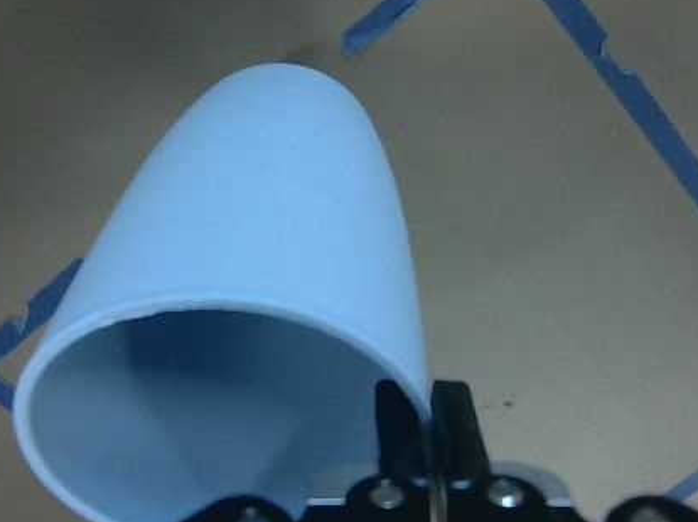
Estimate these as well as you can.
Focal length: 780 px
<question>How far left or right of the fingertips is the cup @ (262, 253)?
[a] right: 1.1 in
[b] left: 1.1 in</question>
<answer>b</answer>
